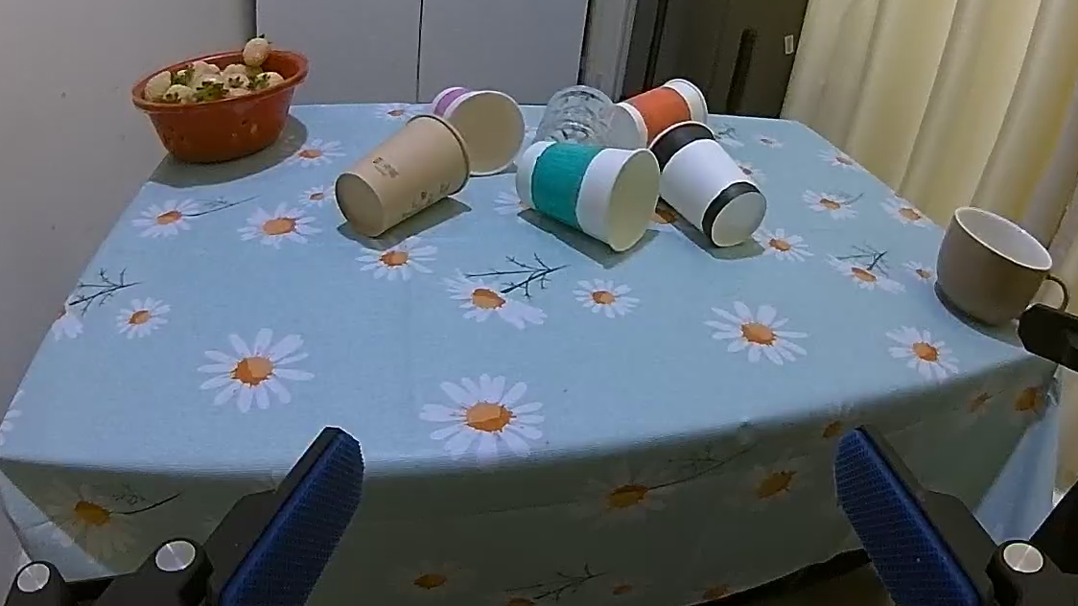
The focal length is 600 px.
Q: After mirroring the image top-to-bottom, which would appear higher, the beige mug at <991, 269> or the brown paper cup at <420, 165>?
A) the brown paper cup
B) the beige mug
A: B) the beige mug
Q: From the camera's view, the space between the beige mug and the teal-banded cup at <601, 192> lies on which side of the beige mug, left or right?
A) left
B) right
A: A) left
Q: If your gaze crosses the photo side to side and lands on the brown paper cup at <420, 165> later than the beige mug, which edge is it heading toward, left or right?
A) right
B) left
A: B) left
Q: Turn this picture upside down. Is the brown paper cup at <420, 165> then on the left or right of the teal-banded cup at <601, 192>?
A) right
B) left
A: A) right
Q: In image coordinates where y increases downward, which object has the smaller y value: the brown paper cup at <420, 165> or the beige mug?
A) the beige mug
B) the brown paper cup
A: B) the brown paper cup
